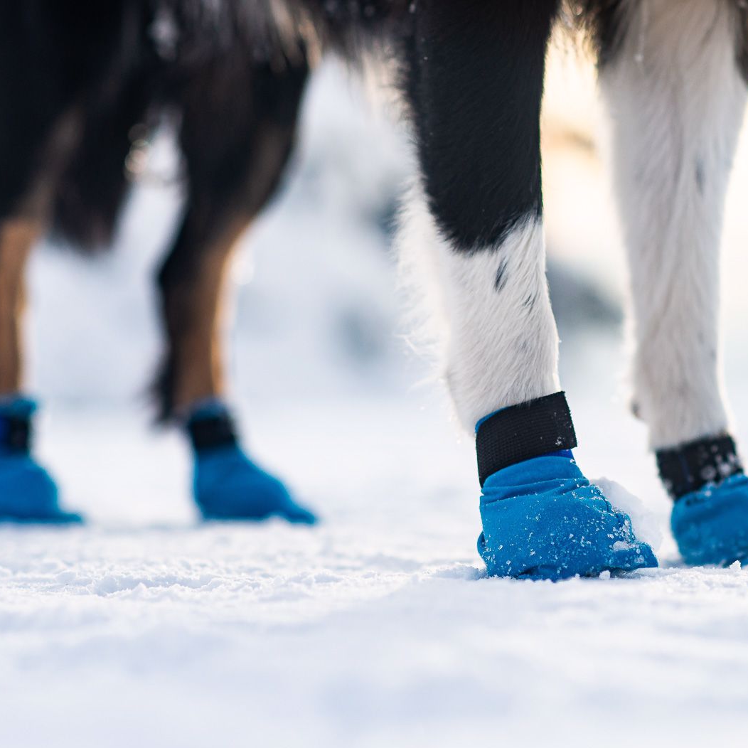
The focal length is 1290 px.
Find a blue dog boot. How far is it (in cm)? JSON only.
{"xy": [547, 501], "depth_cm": 61.4}
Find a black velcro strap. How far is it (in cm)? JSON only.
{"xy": [524, 433], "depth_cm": 63.2}
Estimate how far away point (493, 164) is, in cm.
63.0
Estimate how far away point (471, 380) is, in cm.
64.4
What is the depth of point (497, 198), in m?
0.632
